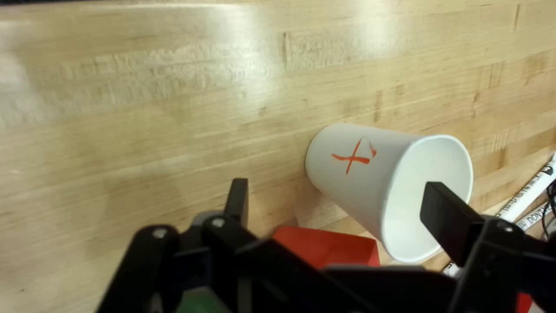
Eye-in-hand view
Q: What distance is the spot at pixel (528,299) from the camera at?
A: 49.2 centimeters from the camera.
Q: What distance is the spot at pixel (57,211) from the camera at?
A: 17.4 centimeters from the camera.
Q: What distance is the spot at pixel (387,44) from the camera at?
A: 25.0 centimeters from the camera.
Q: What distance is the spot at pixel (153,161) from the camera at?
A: 19.1 centimeters from the camera.
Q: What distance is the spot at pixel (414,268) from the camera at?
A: 9.6 centimeters from the camera.
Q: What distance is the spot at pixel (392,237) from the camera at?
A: 19.1 centimeters from the camera.
